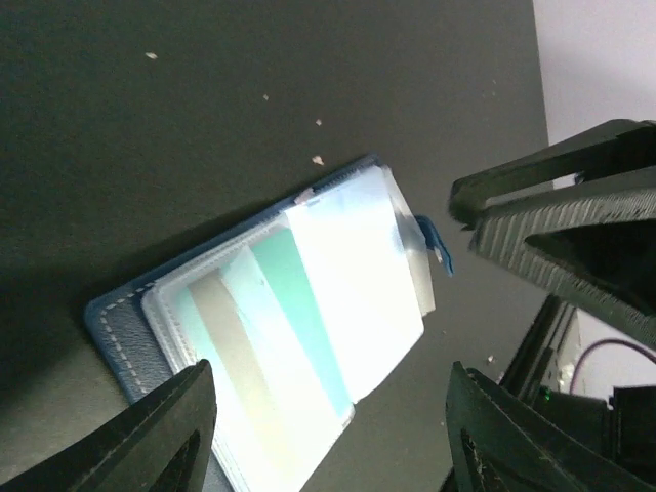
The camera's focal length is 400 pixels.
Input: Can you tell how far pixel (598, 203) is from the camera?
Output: 4.8 inches
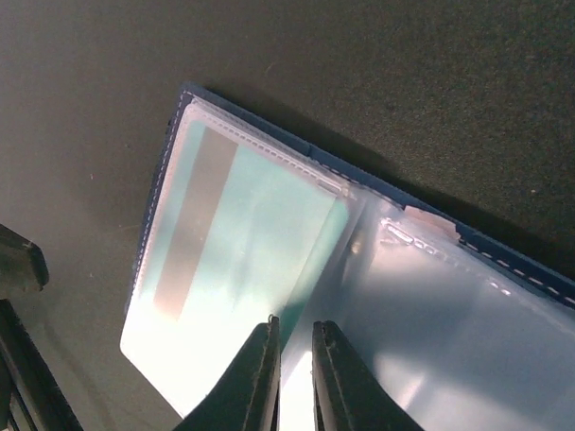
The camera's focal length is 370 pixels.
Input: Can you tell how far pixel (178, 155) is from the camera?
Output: 4.4 inches
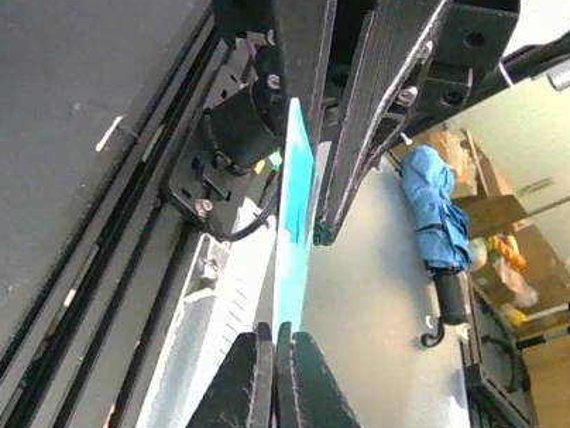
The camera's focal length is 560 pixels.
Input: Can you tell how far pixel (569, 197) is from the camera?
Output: 144.9 inches
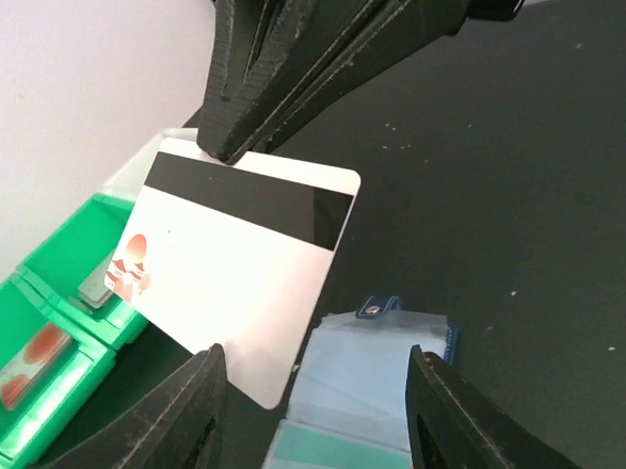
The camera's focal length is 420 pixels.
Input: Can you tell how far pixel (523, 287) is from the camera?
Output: 10.7 inches
